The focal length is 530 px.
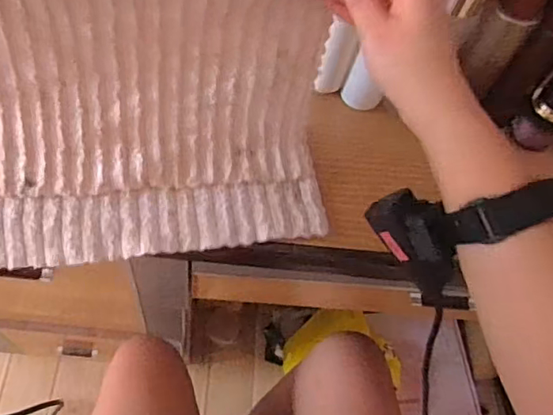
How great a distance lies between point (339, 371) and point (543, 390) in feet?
1.220

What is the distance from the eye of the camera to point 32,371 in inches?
41.12

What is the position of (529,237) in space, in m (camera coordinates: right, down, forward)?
(0.145, 0.017, 0.327)

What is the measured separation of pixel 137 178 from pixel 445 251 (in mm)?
256

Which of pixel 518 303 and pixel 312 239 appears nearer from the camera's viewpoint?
pixel 518 303

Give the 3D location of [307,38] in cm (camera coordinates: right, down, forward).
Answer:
(2.5, -14.0, 44.2)

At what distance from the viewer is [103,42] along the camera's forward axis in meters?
0.412

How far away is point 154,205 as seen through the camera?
0.460m

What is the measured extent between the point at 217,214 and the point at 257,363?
712 millimetres

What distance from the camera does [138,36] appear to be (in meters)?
0.408

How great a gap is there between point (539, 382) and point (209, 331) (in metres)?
0.842

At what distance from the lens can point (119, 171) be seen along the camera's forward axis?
45.5 cm

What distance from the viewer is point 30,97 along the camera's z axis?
43.0cm

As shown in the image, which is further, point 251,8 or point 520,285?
point 251,8

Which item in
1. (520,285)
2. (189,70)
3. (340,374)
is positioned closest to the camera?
(520,285)

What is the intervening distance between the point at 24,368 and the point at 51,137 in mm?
775

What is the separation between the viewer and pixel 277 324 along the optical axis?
1133mm

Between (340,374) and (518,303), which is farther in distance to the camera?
(340,374)

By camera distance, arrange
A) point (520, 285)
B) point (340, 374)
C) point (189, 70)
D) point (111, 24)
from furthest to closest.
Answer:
point (340, 374) > point (189, 70) > point (111, 24) > point (520, 285)

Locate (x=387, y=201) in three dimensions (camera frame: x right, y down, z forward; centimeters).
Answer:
(7.9, -0.5, 39.7)

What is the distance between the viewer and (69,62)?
419mm

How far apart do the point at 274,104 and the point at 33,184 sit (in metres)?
0.225

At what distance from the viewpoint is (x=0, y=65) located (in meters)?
0.405
